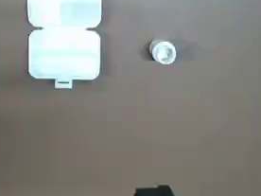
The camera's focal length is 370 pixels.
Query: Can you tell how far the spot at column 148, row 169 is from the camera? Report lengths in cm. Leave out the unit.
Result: 65.0
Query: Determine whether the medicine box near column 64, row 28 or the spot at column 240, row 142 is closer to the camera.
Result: medicine box near column 64, row 28
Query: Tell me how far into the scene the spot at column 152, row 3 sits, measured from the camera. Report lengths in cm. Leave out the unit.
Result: 55.9
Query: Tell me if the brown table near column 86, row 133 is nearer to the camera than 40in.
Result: yes
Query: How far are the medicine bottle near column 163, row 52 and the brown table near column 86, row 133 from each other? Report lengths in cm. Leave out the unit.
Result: 18.9
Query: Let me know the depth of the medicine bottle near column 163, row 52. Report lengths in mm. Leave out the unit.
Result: 544
